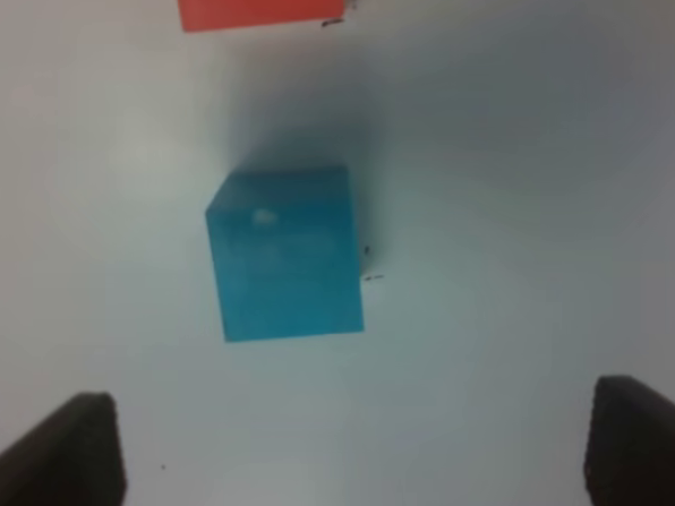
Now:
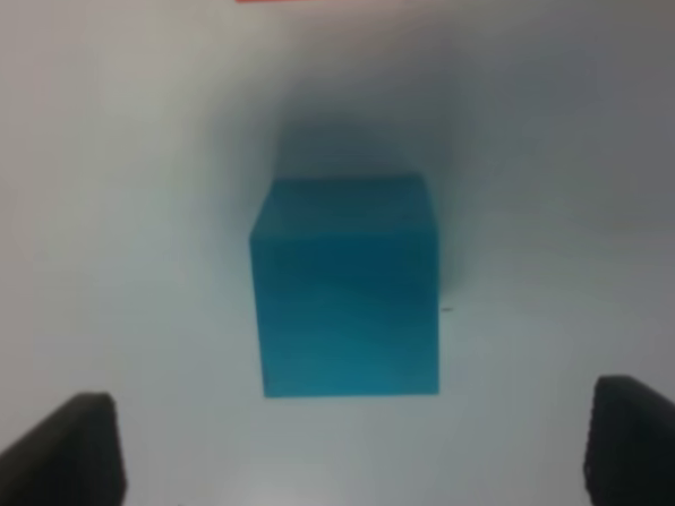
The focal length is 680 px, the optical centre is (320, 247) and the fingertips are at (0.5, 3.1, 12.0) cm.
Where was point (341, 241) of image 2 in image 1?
[278, 211]
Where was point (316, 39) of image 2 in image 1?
[254, 61]
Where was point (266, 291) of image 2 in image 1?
[221, 254]
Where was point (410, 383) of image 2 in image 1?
[339, 323]
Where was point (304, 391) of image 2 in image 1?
[256, 335]
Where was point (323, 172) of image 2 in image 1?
[267, 166]
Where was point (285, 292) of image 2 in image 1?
[237, 254]
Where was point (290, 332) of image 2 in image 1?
[242, 287]
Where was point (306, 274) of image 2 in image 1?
[252, 239]
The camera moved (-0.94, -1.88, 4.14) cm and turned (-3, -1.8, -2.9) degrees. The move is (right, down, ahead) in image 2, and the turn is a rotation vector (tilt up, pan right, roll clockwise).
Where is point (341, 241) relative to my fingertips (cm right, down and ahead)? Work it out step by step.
Same point in image 1: (278, 211)
Lens distortion: small
With the camera's turn undone = (278, 211) rotated by (3, 1.8, 2.9) degrees = (302, 174)
Disparity in y = 174 - 241 = -67 px
Pixels from centre = 174 - 247 = -73 px
Depth = (focal length * move down - pixels from centre * move ahead) / disparity = (680 * (-1.88) - (-73) * 4.14) / (-67) = (-1278.4 - (-302.22)) / (-67) = -976.18 / (-67) = 14.6 cm
Right of the camera = (x - centre x) * depth / focal length = (341 - 320) * 14.6 / 680 = 0.5 cm
Down from the camera = (y - centre y) * depth / focal length = (241 - 247) * 14.6 / 680 = -0.1 cm
From the fingertips = (right, down, depth) - fingertips = (0.5, -0.1, 14.6) - (0.5, 3.1, 12.0) = (0.0, -3.2, 2.6) cm
Between the fingers? no
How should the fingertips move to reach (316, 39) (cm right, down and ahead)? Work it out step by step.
Same point in image 1: (254, 61)
Lens distortion: small
With the camera's turn undone = (254, 61) rotated by (3, 1.8, 2.9) degrees = (285, 20)
Disparity in x = 285 - 316 = -31 px
Pixels from centre = 285 - 320 = -35 px
Depth = (focal length * move right - pixels from centre * move ahead) / disparity = (680 * (-0.94) - (-35) * 4.14) / (-31) = (-639.2 - (-144.9)) / (-31) = -494.3 / (-31) = 15.9 cm
Right of the camera = (x - centre x) * depth / focal length = (316 - 320) * 15.9 / 680 = -0.1 cm
Down from the camera = (y - centre y) * depth / focal length = (39 - 247) * 15.9 / 680 = -4.9 cm
From the fingertips = (right, down, depth) - fingertips = (-0.1, -4.9, 15.9) - (0.5, 3.1, 12.0) = (-0.6, -8.0, 3.9) cm
Between the fingers? no
